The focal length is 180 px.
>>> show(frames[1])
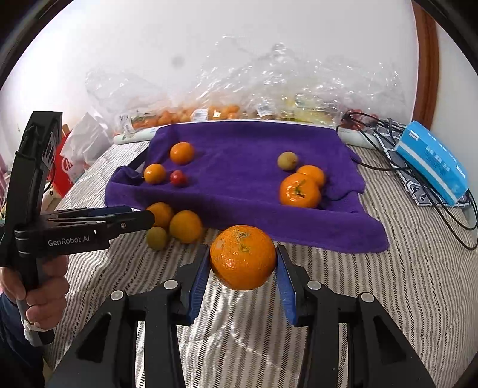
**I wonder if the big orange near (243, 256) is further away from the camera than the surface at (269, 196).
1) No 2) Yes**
1)

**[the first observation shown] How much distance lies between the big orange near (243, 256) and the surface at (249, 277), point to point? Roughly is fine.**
13 mm

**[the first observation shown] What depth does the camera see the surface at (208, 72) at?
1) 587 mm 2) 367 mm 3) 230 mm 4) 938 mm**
2)

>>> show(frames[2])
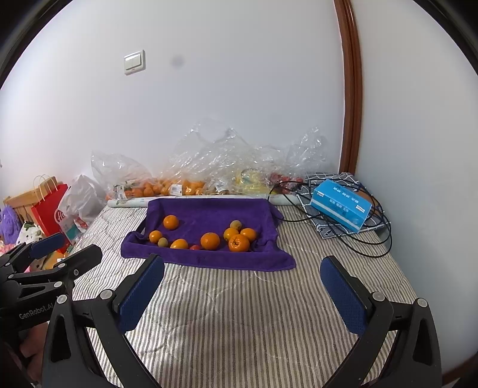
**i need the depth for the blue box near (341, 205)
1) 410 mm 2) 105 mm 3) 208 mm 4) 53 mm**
1)

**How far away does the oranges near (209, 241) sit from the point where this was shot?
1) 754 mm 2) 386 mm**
2)

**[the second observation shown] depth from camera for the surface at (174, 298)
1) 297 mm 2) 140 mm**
1)

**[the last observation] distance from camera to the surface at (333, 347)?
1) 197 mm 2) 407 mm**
1)

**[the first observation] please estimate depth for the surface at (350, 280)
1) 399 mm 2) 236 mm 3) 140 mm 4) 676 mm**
3)

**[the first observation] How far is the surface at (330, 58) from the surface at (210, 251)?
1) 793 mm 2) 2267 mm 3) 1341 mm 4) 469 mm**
4)

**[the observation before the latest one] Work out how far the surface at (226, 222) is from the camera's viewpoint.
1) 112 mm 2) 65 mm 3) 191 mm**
3)

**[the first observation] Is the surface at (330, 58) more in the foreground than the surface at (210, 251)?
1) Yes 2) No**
2)

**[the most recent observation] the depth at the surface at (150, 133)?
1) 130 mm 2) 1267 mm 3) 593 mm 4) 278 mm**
3)

